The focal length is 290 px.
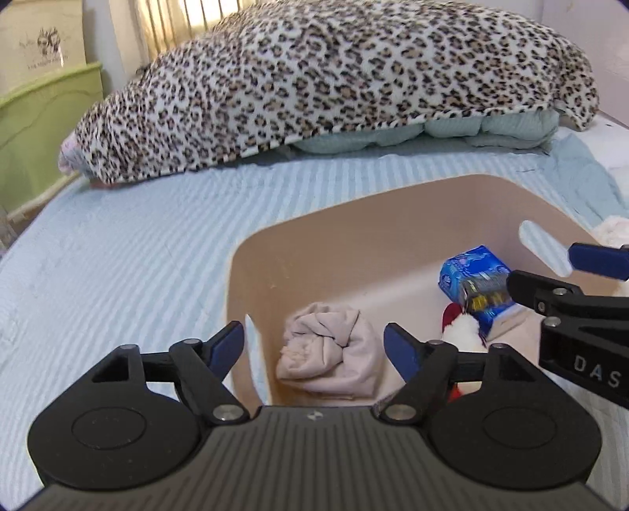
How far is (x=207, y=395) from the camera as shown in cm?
6.6

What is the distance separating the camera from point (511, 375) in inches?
3.00

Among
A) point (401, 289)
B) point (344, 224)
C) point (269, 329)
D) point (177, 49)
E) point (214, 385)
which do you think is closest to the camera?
point (214, 385)

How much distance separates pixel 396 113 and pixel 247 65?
0.328 m

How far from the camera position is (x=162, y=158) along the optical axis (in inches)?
25.24

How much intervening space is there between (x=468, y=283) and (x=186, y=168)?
65.7 cm

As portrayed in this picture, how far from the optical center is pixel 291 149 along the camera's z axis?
0.633m

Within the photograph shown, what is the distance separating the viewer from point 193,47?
585mm

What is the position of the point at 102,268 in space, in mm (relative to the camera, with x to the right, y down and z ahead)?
(-376, 21, 422)

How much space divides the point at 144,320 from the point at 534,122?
0.848 metres

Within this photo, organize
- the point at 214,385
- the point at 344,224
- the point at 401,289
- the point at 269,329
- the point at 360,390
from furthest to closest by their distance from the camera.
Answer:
1. the point at 401,289
2. the point at 344,224
3. the point at 269,329
4. the point at 360,390
5. the point at 214,385

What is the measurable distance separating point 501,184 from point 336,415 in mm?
312

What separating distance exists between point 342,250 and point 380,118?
396 mm

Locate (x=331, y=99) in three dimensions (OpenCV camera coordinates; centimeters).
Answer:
(3.3, -31.4, 53.0)

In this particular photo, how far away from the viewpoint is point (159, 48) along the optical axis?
1226 millimetres

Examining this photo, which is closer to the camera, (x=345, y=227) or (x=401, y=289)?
(x=345, y=227)

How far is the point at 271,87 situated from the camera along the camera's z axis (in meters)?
0.525

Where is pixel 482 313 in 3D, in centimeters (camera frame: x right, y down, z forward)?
(15.7, 5.4, 24.1)

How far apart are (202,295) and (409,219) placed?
0.862ft

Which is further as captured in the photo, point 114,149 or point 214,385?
point 114,149

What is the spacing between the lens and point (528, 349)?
0.738ft

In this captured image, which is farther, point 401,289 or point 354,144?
point 354,144

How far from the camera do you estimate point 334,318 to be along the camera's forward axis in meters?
0.236
